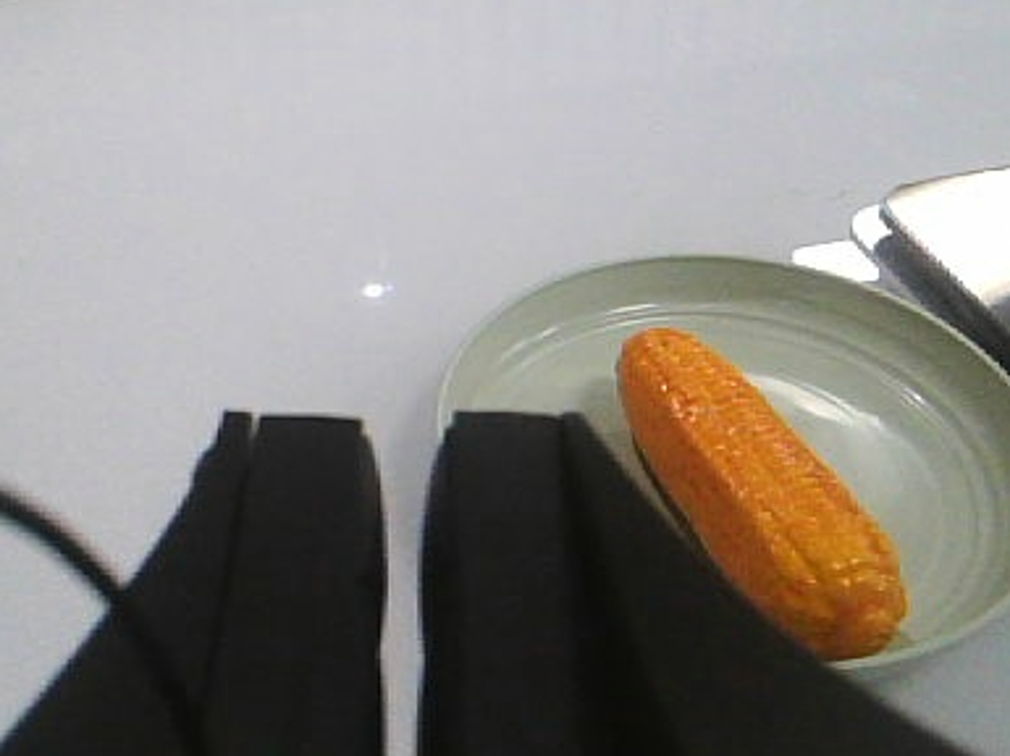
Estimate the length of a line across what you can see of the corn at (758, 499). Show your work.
Physical span: about 12.8 cm
Edges: (623, 353), (888, 640)
Span in pixels = sqrt((888 - 623)^2 + (640 - 353)^2) = 391 px
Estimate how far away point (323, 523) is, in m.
0.096
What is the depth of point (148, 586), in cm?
8.7
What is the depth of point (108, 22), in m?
0.826
